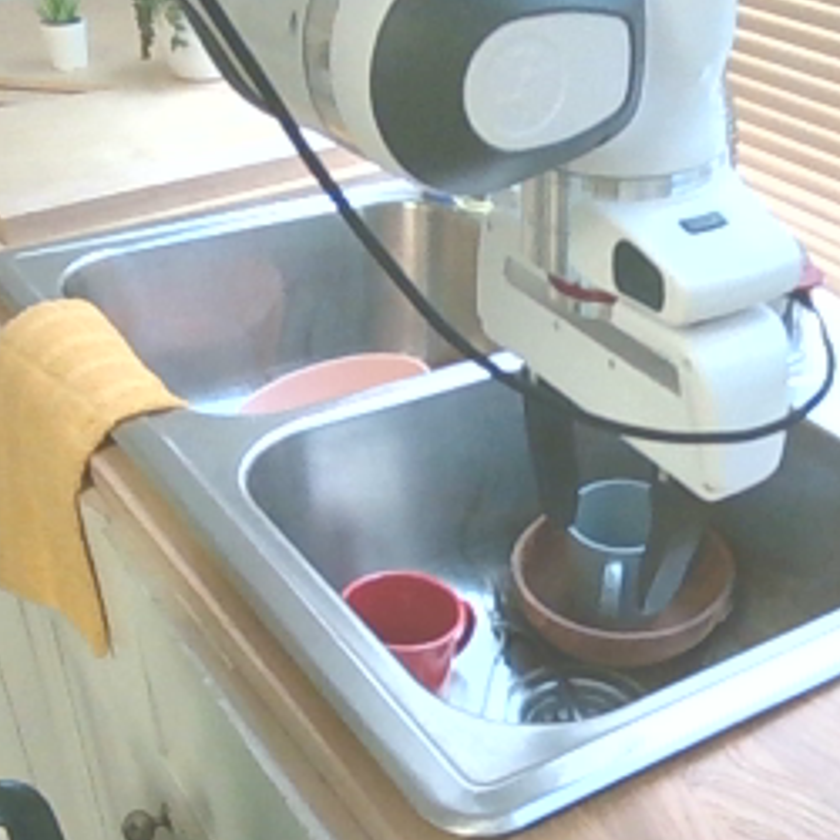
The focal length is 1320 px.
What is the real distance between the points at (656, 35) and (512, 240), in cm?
15.6
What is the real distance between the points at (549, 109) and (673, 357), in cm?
12.9
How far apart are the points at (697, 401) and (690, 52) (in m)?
0.132
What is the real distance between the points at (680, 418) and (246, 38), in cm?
22.7
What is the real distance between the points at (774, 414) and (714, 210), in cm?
8.6
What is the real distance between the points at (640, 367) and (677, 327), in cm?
4.9
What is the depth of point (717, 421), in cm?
53.3
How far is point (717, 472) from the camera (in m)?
0.548
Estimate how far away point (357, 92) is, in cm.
45.4
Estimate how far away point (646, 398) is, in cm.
57.6
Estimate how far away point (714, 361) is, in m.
0.522
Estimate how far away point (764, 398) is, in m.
0.540
